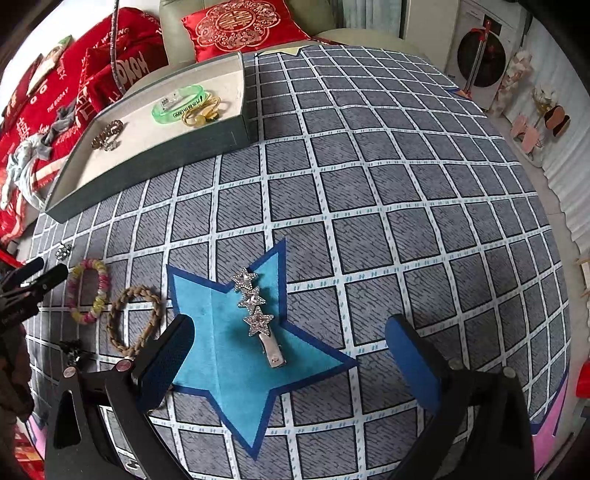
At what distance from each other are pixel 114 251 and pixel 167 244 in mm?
65

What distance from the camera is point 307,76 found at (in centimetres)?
23.3

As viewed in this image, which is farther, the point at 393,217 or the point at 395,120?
the point at 395,120

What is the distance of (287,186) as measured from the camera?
16.2cm

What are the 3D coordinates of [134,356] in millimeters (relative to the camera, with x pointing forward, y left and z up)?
(120, 108, -73)

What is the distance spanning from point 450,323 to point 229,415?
14.8cm

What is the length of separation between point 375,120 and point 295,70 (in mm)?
161

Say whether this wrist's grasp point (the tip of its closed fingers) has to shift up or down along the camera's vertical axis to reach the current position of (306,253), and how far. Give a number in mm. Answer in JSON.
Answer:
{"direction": "up", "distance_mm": 35}

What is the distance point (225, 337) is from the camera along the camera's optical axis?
0.126m

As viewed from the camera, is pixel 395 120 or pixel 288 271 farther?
pixel 395 120

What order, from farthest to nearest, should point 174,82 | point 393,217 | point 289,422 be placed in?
point 174,82, point 393,217, point 289,422

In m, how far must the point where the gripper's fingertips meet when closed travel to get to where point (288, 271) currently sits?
0.026

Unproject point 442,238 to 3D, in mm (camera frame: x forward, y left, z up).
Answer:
(134, -109, 10)

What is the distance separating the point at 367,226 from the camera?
0.143 metres

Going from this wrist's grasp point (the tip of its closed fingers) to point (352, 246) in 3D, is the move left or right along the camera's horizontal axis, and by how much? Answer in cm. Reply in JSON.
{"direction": "right", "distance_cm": 3.9}

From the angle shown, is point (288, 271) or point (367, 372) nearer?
point (367, 372)

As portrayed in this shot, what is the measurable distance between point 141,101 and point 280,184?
0.324 meters

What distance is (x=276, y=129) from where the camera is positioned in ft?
0.620

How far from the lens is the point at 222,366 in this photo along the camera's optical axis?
0.391 feet

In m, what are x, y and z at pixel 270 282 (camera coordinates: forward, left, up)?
(0.136, 0.011, -0.018)

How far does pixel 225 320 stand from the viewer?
130 mm

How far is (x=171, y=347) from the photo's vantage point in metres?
0.080

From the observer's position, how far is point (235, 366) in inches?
4.68

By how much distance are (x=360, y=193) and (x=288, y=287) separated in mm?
84

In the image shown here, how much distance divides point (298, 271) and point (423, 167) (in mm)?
139

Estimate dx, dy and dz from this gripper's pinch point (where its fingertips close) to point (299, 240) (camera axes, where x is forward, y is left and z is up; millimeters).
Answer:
(15, -6, 44)

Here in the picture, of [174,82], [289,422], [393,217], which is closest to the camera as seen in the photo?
[289,422]
